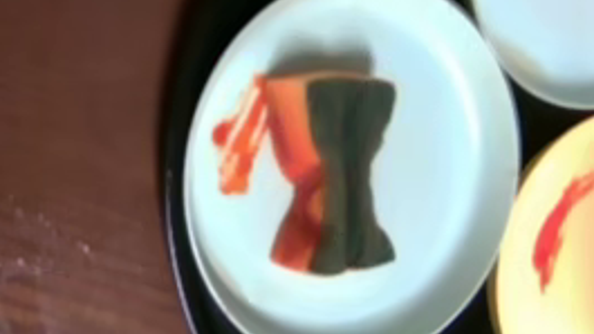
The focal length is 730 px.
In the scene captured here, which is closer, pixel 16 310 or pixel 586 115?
pixel 16 310

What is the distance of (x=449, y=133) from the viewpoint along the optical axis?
39.5 centimetres

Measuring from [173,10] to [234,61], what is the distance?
3.5 centimetres

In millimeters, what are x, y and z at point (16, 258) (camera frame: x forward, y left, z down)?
(293, 118, 39)

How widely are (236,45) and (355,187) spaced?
81mm

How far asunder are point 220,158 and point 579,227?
8.78 inches

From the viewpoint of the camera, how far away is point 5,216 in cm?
28.9

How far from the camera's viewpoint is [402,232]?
0.387 metres

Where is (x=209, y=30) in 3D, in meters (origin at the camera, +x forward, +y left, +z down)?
(0.322, 0.039, -0.061)

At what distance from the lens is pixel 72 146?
301 millimetres

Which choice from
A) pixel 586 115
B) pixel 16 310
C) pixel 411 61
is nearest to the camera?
pixel 16 310

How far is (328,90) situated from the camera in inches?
12.67

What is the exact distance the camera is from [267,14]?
0.328 m

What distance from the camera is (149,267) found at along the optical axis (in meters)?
0.326

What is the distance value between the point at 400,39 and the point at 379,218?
8.9 centimetres

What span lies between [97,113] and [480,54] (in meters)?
0.191

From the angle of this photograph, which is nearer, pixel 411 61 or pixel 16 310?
pixel 16 310

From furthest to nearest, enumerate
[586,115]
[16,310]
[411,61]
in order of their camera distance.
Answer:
[586,115] → [411,61] → [16,310]

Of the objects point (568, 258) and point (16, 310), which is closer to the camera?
point (16, 310)

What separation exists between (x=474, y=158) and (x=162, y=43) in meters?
0.175

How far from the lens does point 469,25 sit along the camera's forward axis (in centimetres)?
37.1

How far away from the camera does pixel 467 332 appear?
420mm

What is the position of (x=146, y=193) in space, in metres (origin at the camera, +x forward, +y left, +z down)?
(0.321, 0.068, 0.012)
